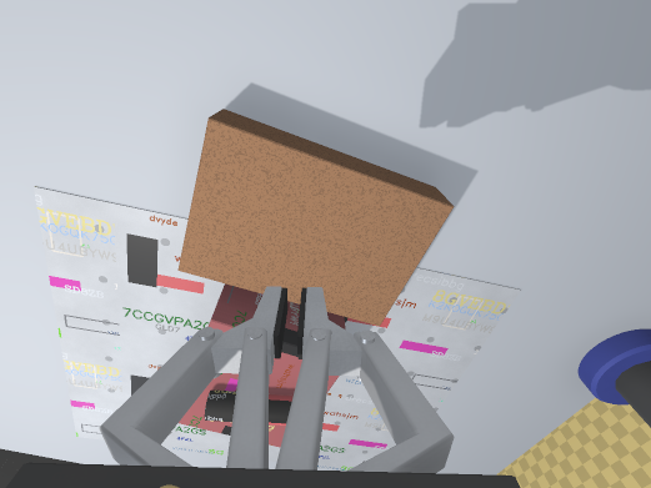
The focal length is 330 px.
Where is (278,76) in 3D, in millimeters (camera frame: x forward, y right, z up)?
(205, -31, 107)

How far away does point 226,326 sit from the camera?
22.4 cm

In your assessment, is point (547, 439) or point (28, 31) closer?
point (28, 31)

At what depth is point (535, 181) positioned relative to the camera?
249 millimetres

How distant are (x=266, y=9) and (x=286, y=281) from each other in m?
0.173

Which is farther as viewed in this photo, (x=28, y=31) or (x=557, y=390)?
(x=557, y=390)

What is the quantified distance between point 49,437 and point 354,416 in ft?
1.218

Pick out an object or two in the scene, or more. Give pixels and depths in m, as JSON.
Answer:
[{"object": "battery", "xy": [225, 403], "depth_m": 0.243}, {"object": "box", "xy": [305, 219], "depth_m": 0.214}]

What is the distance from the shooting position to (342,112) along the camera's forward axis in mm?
218

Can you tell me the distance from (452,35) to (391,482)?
0.228 meters

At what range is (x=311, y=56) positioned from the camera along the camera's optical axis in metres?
0.200

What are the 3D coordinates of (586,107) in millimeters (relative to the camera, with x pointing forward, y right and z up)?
(223, 174, 91)

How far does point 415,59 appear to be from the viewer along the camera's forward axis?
0.204m

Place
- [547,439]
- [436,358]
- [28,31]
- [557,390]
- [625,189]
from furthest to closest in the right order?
[547,439] > [557,390] > [436,358] > [625,189] > [28,31]

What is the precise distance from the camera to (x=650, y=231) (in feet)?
0.901

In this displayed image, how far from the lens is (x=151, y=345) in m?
0.318

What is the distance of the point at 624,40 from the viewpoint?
0.669 feet

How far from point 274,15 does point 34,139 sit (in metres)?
0.185
